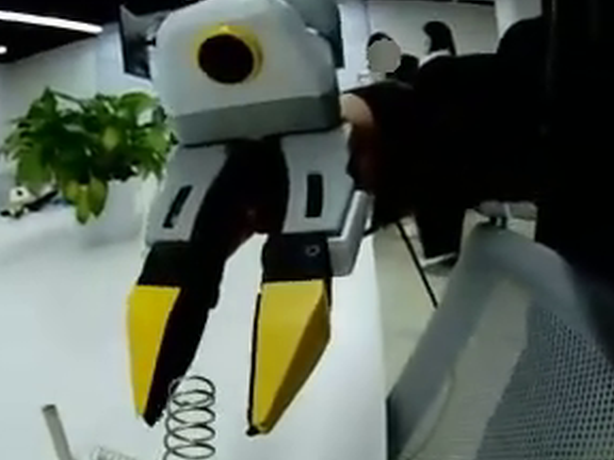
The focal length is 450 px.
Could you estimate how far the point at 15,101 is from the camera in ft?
18.077

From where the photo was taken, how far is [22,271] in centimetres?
69.4

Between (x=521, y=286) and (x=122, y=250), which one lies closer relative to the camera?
(x=521, y=286)

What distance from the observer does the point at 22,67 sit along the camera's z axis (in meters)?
5.439

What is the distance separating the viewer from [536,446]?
0.184m

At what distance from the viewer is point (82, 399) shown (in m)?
0.346

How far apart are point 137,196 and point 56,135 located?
0.216 m

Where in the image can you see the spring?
[190, 458]

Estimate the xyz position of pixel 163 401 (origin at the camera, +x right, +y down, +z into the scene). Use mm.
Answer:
(-45, 55, 132)

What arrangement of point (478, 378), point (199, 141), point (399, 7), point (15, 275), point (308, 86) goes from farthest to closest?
point (399, 7)
point (15, 275)
point (478, 378)
point (199, 141)
point (308, 86)

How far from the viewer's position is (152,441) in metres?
0.301

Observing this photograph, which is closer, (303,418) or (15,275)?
(303,418)

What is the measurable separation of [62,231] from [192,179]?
3.134 ft

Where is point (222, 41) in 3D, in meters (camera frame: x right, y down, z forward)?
(-0.030, -0.076, 0.168)

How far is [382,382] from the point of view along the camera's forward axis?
39.0cm

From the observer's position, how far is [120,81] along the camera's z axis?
5.519m

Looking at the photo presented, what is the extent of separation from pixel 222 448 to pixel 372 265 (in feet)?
1.414

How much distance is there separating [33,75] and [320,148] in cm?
694.5
